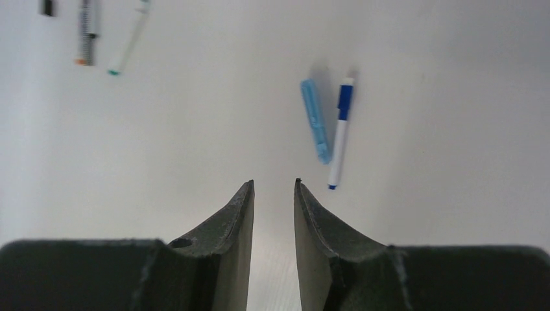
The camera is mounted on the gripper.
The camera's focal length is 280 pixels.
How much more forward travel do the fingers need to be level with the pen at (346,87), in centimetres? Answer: 14.1
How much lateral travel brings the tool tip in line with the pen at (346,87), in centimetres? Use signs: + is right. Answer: 6.9
